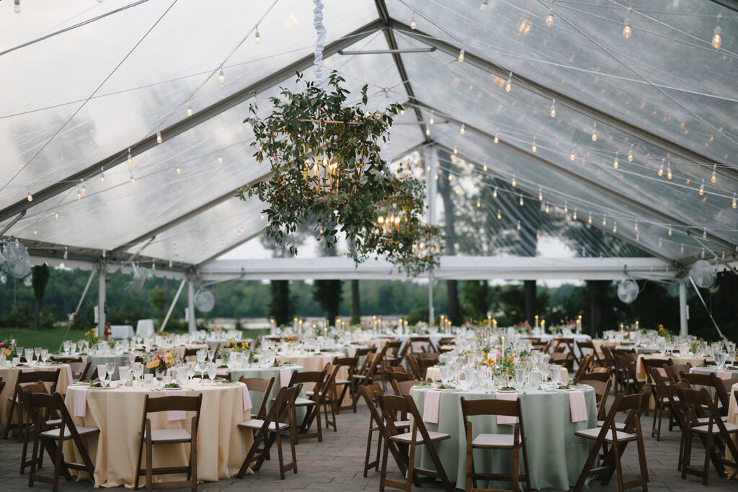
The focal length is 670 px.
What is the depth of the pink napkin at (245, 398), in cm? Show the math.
Edges: (242, 382), (248, 411)
True size ≈ 25.9 cm
Apparent size = √((248 − 242)² + (411 − 382)²) = 30 px
Distance = focal length × true size / apparent size = 670 × 25.9 / 30 = 578.4 cm
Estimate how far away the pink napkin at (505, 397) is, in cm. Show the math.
Edges: (506, 390), (506, 425)
True size ≈ 26.3 cm
Apparent size = 425 − 390 = 35 px
Distance = focal length × true size / apparent size = 670 × 26.3 / 35 = 503.5 cm
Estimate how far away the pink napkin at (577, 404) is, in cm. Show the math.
Edges: (575, 390), (579, 422)
True size ≈ 25.3 cm
Apparent size = √((579 − 575)² + (422 − 390)²) = 32 px
Distance = focal length × true size / apparent size = 670 × 25.3 / 32 = 529.7 cm
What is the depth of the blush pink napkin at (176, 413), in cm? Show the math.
Edges: (174, 388), (177, 420)
True size ≈ 25.4 cm
Apparent size = √((177 − 174)² + (420 − 388)²) = 32 px
Distance = focal length × true size / apparent size = 670 × 25.4 / 32 = 531.8 cm
